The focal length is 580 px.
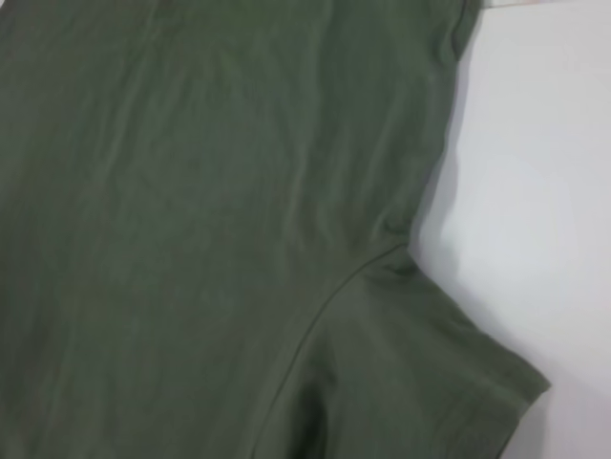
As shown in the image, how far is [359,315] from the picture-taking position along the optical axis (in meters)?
0.31

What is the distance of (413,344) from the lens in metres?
0.29

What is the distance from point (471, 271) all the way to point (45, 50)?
47.0cm

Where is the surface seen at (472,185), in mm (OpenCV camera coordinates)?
(88, -25, 319)

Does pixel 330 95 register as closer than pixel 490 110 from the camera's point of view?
No

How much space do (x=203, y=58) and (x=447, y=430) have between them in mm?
332

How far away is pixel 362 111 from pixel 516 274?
0.15 m

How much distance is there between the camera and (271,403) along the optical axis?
0.31 metres

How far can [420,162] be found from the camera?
1.105 ft

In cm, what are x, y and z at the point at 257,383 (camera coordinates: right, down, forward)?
(-3.0, 8.4, 32.0)

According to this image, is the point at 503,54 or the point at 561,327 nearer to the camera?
the point at 561,327

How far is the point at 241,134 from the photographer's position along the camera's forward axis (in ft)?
1.34

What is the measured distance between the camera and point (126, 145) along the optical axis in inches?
17.83

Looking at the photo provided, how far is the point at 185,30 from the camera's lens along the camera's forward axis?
0.48 meters

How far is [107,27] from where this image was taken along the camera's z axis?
1.752ft

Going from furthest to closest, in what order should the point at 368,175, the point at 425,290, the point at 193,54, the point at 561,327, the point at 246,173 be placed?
1. the point at 193,54
2. the point at 246,173
3. the point at 368,175
4. the point at 425,290
5. the point at 561,327

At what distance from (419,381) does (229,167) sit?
0.646ft

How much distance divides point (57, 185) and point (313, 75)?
0.23m

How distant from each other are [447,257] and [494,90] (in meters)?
0.11

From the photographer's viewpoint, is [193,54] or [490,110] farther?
[193,54]

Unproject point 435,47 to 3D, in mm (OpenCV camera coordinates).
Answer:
(79, -116, 367)

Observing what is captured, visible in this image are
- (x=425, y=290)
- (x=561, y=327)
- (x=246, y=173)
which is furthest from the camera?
(x=246, y=173)

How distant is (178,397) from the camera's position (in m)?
0.34
